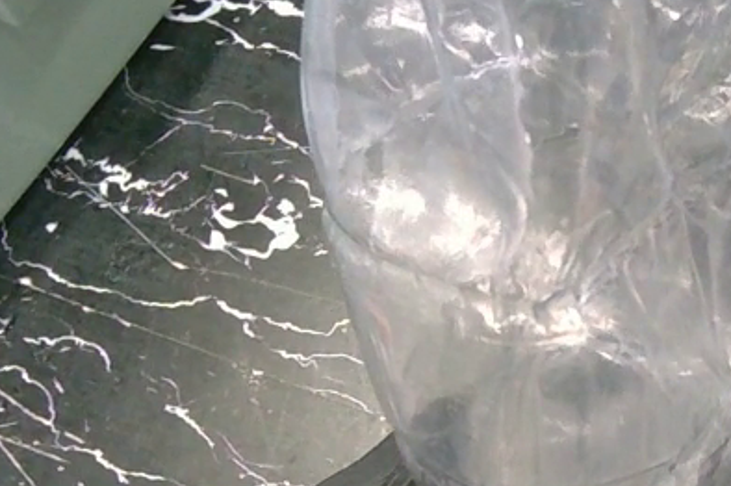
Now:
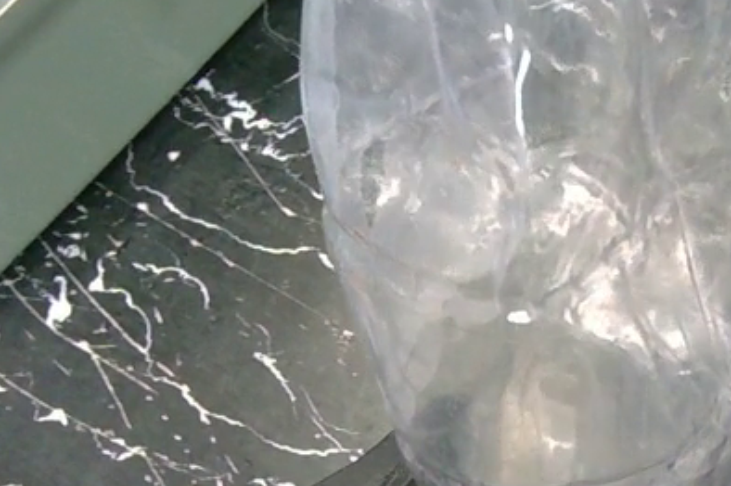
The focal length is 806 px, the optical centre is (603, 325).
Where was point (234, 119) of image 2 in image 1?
[110, 184]
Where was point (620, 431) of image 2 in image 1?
moved
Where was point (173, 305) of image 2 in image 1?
[73, 373]
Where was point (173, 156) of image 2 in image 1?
[51, 228]
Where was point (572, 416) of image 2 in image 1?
moved
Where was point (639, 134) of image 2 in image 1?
moved
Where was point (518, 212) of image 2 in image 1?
moved
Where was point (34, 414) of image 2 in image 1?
out of view
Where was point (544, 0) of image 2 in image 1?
moved
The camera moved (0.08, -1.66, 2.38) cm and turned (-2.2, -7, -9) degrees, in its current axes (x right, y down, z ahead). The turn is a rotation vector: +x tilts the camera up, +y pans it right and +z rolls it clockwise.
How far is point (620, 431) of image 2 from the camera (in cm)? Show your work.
In image 1: it moved, so can't triangulate
Estimated depth ≈ 8.2 cm
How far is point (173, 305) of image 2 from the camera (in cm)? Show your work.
In image 1: (73, 373)
Lens distortion: too large to triangulate
Estimated depth ≈ 34.5 cm
